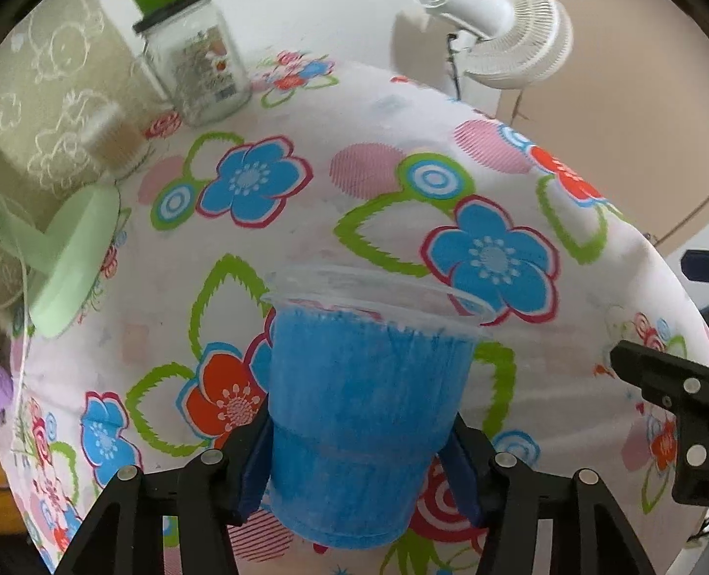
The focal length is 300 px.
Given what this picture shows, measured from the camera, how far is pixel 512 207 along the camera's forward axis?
0.560ft

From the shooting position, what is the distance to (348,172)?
19.2 cm

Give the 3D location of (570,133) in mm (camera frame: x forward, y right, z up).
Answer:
(803, 791, 604)

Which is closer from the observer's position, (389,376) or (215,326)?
(389,376)

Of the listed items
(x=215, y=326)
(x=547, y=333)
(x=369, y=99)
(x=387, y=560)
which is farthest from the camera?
(x=369, y=99)

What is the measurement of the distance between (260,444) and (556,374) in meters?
0.147

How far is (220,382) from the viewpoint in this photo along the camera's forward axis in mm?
149

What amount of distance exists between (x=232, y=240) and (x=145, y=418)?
5.11 inches

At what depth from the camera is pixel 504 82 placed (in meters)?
0.412

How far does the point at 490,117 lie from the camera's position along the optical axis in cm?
20.8

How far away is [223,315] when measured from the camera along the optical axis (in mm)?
164

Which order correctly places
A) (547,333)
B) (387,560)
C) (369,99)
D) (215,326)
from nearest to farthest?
(387,560), (547,333), (215,326), (369,99)

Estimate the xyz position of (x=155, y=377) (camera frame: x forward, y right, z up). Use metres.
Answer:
(0.154, -0.127, -0.053)

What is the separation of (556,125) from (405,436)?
1252 millimetres

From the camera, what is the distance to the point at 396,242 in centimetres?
16.8

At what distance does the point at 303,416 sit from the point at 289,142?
0.679 ft

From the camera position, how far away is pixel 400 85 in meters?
0.232

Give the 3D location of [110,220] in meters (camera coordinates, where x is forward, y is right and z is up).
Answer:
(0.210, -0.227, 0.071)

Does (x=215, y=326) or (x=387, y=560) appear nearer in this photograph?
(x=387, y=560)

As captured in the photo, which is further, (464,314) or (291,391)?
(464,314)

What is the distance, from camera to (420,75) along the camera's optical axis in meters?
0.601

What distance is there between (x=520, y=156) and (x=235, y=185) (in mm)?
212

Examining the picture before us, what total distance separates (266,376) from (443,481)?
0.105m
